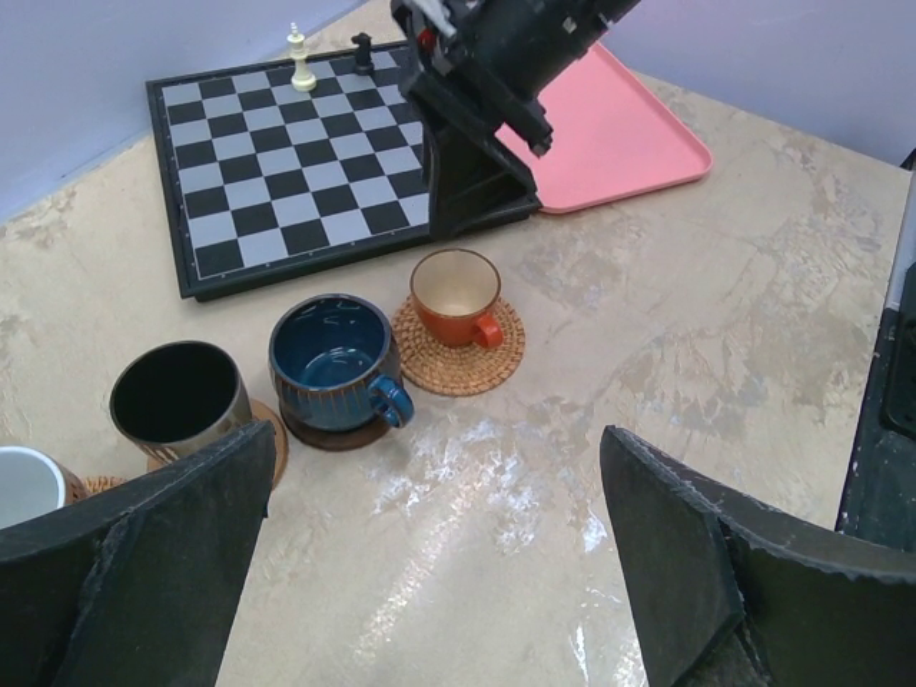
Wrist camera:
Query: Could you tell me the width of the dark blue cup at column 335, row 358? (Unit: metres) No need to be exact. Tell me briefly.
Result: Approximately 0.08 m.
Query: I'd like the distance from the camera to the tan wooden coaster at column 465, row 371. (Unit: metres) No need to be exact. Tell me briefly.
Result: About 0.42 m from the camera.
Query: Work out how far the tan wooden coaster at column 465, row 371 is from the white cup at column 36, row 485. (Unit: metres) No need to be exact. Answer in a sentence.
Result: That's roughly 0.27 m.
